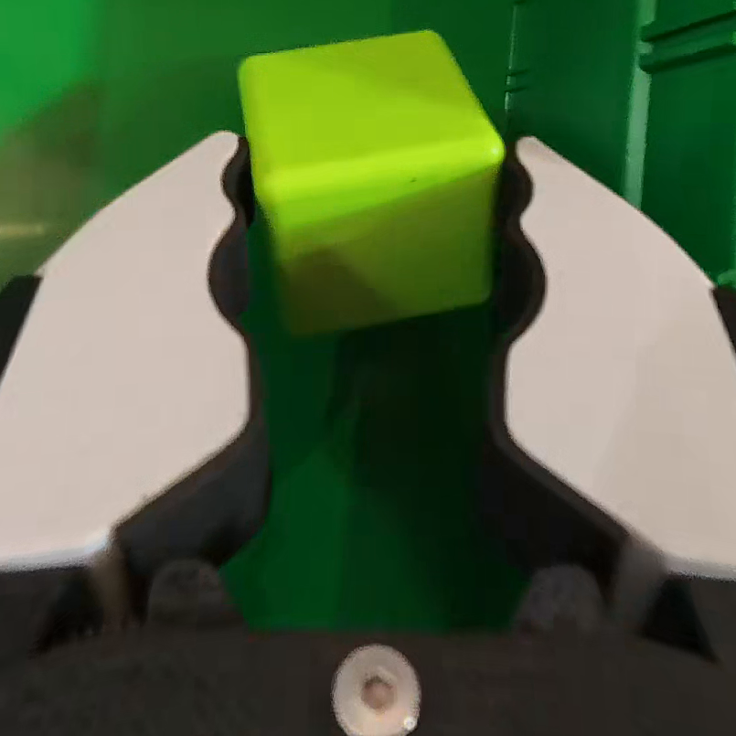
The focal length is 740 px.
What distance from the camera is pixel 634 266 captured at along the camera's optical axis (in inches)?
3.77

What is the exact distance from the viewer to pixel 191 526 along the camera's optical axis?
0.075 meters

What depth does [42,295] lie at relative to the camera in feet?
0.298

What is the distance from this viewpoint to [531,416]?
7.9 centimetres

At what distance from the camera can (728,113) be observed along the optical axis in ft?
0.387

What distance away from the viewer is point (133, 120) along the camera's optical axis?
15.7cm

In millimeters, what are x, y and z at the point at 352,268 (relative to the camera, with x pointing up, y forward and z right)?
(18, 125, -2)

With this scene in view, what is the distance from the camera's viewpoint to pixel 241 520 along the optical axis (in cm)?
8.2

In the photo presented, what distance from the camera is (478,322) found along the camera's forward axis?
190mm

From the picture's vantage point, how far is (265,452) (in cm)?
8.0
